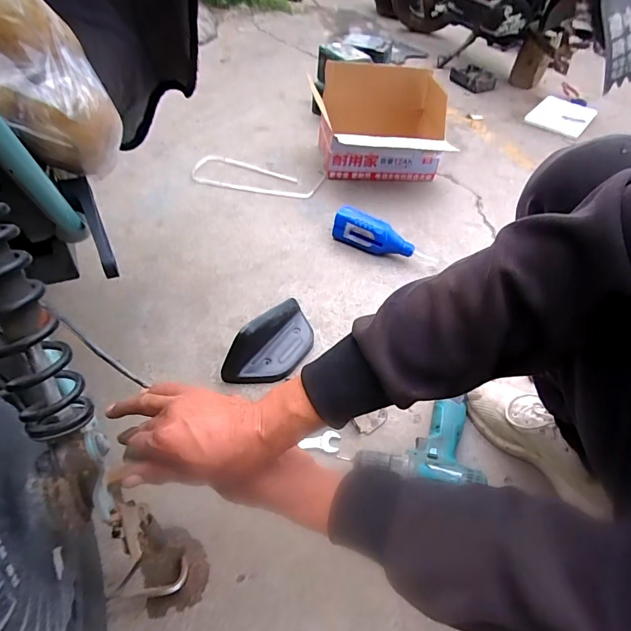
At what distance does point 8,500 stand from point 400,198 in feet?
3.38

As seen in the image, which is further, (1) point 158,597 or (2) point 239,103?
(2) point 239,103

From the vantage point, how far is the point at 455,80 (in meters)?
1.64

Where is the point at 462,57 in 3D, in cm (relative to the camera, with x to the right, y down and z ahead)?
(63.8, -111.1, 178.7)

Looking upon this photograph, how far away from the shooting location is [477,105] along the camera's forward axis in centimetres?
153.0

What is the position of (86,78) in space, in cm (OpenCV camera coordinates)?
(-23.4, -24.2, 43.2)

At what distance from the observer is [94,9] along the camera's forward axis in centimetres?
67.0

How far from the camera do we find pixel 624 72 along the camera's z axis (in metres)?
1.29

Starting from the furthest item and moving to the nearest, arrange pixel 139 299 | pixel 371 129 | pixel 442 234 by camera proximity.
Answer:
1. pixel 371 129
2. pixel 442 234
3. pixel 139 299

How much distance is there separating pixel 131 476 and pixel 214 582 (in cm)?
25.2

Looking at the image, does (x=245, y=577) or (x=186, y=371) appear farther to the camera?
(x=186, y=371)

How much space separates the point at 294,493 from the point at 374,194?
947 millimetres

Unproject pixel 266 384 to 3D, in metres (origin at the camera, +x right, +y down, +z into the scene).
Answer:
(-0.083, 0.118, 0.688)

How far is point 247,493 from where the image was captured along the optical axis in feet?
1.14

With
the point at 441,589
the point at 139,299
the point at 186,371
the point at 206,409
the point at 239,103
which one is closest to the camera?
the point at 441,589

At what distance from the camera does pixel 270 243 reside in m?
0.94

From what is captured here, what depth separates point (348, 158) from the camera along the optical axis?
43.13 inches

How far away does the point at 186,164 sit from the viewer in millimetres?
1107

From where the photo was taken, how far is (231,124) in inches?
51.14

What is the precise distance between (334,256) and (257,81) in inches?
39.37

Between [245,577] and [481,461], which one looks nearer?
[245,577]

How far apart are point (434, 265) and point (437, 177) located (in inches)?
14.84

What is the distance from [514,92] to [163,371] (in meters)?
1.65
